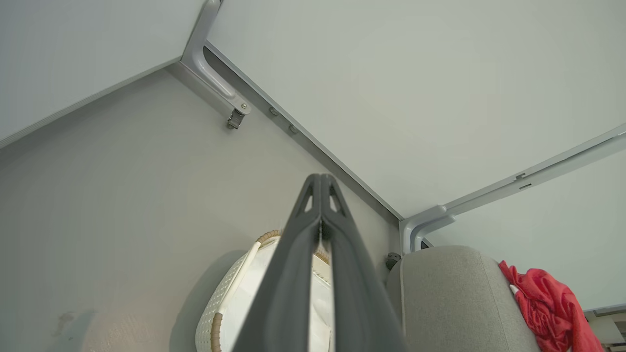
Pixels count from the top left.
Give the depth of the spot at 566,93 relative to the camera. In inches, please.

22.4 inches.

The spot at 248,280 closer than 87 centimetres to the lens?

Yes.

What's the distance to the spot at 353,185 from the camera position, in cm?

100.2 centimetres.

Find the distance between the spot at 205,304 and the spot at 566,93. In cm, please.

98.5 centimetres.

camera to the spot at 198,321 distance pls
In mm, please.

437 millimetres.

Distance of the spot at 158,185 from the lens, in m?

0.507 metres.

